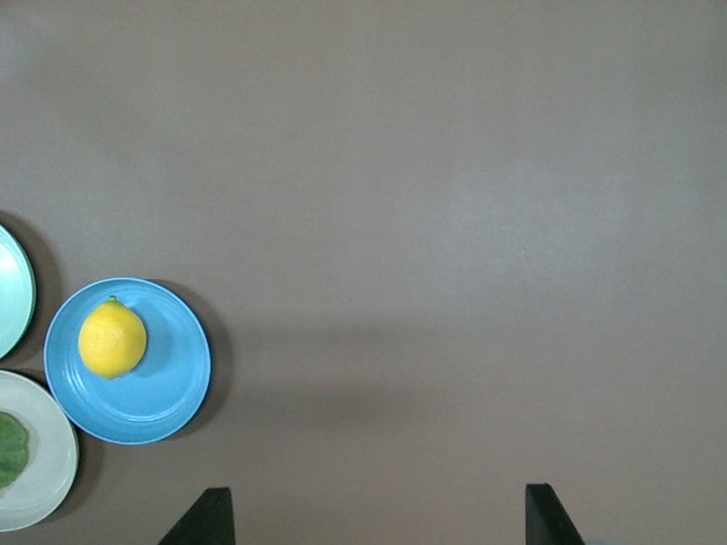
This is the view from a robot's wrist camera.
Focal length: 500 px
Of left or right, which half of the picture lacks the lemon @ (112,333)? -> right
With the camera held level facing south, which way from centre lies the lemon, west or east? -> east
